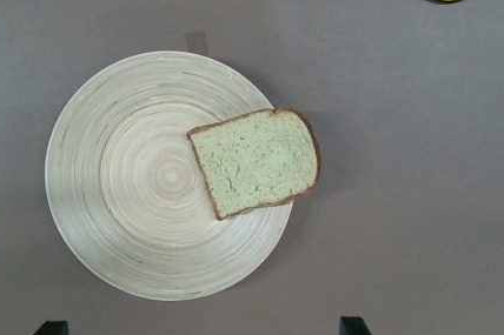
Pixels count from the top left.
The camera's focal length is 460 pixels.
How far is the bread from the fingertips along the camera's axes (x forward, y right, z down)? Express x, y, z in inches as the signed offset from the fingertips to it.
(14.1, 1.5, -2.3)
